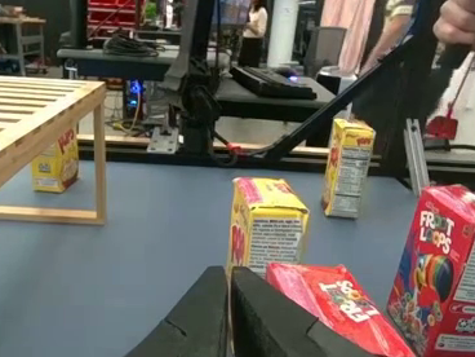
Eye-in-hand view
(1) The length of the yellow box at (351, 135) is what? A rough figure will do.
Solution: 13 cm
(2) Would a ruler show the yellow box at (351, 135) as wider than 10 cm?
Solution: nope
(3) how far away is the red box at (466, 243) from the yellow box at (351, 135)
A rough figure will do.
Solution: 27 cm
